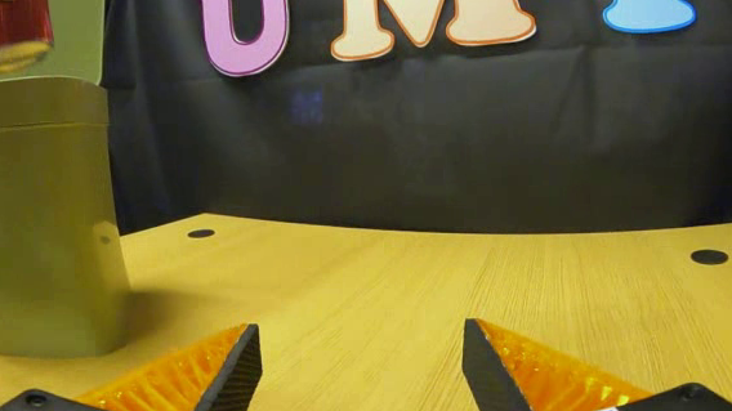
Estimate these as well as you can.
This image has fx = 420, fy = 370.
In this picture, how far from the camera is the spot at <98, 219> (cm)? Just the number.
32.8
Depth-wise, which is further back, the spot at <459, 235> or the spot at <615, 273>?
spot at <459, 235>
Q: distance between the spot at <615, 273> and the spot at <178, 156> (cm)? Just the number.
101.2
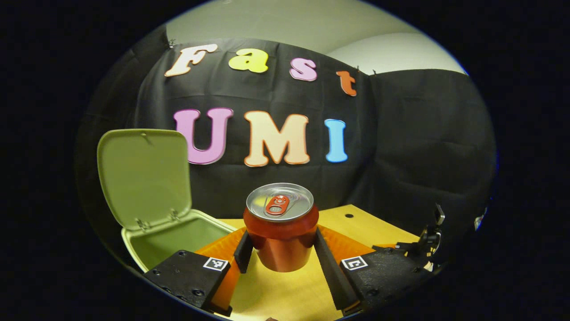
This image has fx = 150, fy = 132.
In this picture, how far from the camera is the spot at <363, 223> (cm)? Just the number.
62.8
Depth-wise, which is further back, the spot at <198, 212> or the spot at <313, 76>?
spot at <313, 76>
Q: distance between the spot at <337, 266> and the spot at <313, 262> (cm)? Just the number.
45.8
